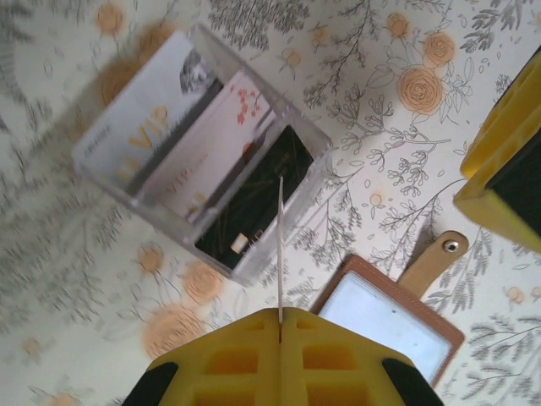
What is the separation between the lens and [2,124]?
0.720 feet

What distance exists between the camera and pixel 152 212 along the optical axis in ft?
0.58

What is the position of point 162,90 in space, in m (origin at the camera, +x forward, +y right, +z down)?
(0.176, -0.059, -0.060)

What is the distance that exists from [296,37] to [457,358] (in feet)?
0.89

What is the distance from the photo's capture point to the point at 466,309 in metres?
0.25

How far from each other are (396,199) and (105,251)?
21.2cm

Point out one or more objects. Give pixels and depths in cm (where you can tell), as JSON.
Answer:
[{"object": "thin pale credit card", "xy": [280, 244]}, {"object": "dark card", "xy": [253, 190], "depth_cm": 19.7}, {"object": "white card", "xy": [143, 134], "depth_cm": 17.7}, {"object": "clear tray", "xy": [253, 263]}, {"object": "pink card", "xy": [215, 139], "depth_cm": 18.6}]

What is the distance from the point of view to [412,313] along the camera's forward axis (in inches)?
9.25

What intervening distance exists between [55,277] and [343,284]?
19.3cm

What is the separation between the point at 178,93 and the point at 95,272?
13.1 centimetres

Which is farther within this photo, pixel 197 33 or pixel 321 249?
pixel 321 249

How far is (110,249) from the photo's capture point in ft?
0.72

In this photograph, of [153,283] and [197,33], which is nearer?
[197,33]

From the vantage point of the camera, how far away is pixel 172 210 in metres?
0.18

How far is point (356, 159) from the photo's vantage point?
249 millimetres

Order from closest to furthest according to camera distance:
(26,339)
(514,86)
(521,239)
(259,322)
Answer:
(259,322), (521,239), (514,86), (26,339)

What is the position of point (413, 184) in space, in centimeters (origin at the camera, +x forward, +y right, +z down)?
(25.3, 10.8, -1.4)

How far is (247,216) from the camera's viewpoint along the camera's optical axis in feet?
0.66
